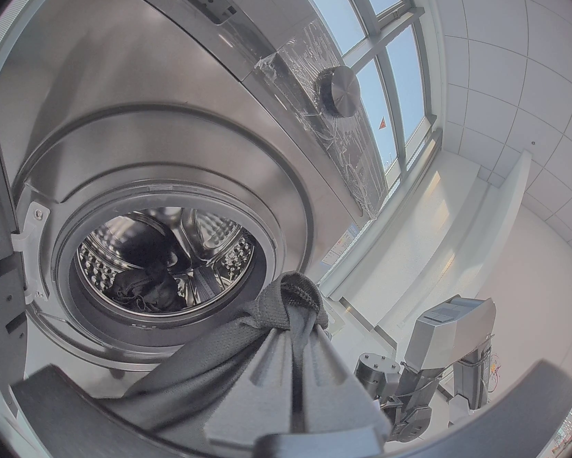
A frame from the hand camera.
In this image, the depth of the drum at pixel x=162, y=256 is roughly 19in.
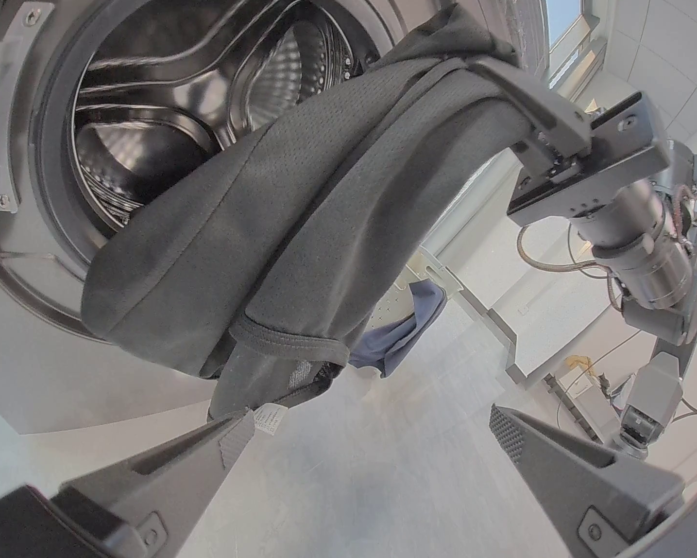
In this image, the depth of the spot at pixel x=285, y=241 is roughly 4in.
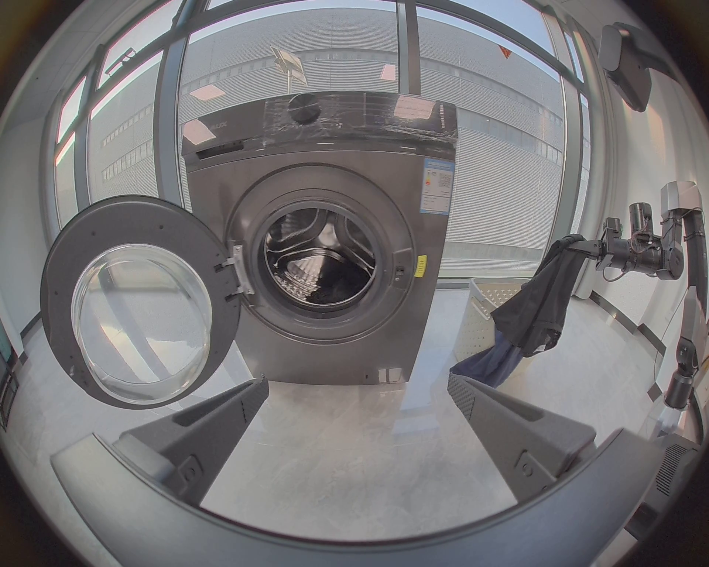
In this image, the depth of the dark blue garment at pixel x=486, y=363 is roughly 21in.
